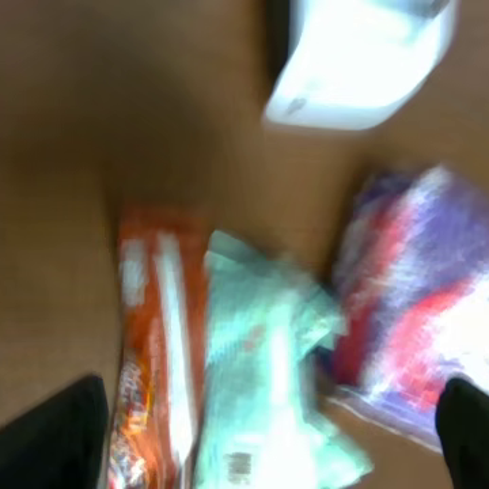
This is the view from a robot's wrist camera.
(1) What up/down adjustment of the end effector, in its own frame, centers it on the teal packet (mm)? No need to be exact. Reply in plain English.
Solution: In the tool frame, the up-or-down offset from the tool line to the teal packet is 92 mm down.
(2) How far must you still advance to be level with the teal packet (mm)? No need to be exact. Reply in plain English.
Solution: Ignoring sideways offset, the teal packet is ahead of the fingertips along the gripper's pointing direction by 64 mm.
